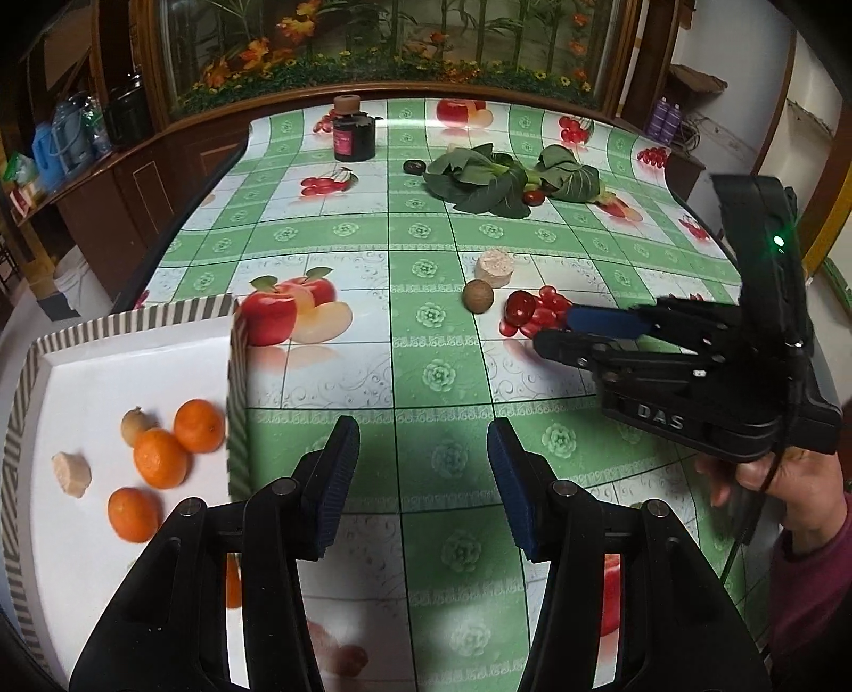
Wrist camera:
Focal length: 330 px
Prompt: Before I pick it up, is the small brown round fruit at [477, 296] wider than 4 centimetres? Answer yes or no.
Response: No.

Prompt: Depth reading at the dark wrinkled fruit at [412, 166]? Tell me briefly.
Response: 34.7 centimetres.

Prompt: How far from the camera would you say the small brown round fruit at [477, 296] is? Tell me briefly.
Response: 21.7 centimetres or so.

